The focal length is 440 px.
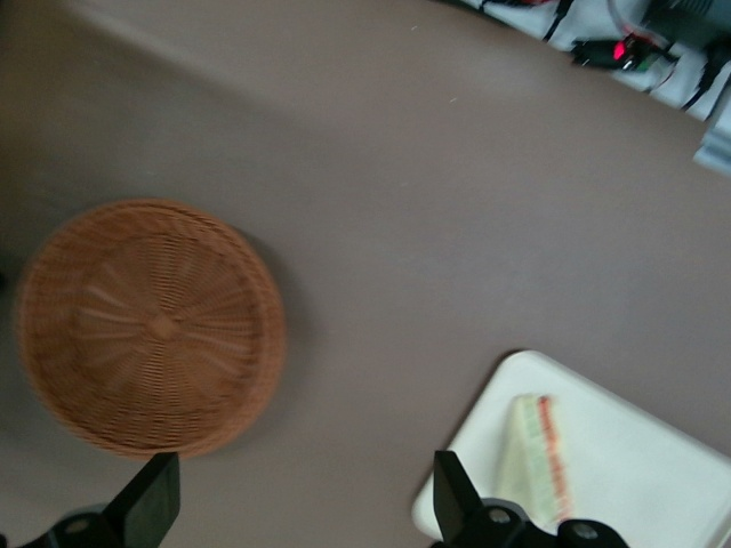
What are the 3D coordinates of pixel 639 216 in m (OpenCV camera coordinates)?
(0.325, -0.077, 0.530)

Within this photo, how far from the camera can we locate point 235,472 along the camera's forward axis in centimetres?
54.9

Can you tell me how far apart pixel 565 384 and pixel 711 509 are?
0.247m

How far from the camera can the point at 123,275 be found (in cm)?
51.0

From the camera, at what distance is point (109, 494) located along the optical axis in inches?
21.62

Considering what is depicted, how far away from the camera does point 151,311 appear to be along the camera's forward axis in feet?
1.691

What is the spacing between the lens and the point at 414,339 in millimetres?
539

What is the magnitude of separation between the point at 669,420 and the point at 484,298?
0.282m

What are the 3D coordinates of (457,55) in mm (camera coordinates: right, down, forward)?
(103, -261, 512)

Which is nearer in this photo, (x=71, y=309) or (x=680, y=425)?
(x=71, y=309)

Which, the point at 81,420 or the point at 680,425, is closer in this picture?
the point at 81,420

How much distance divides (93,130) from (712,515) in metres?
0.888

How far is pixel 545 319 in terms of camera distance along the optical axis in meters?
0.539

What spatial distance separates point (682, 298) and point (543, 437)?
241 mm

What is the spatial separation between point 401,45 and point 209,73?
224 millimetres

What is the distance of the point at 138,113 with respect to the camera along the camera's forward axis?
0.511 meters

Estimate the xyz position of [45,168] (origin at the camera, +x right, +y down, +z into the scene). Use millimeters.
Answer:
(-378, -130, 514)

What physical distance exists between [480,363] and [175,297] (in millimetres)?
372

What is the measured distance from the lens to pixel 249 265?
48.4 cm

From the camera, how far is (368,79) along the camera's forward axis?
1.679 feet
